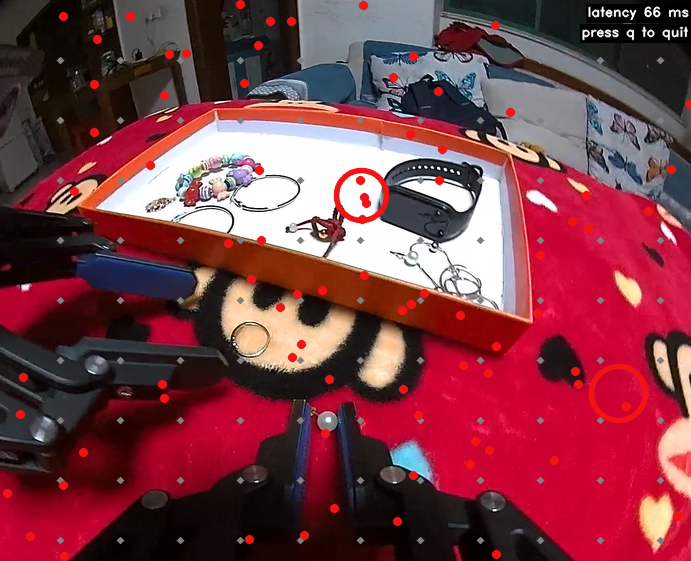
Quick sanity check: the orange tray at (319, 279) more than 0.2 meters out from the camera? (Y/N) N
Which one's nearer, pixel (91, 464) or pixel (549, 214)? pixel (91, 464)
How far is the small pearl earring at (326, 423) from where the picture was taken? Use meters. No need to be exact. 0.12 meters
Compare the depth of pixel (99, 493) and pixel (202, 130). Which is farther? pixel (202, 130)
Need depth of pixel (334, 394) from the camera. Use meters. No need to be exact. 0.13 meters
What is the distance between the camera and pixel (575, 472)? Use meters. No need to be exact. 0.10 meters
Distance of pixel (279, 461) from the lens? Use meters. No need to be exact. 0.08 meters
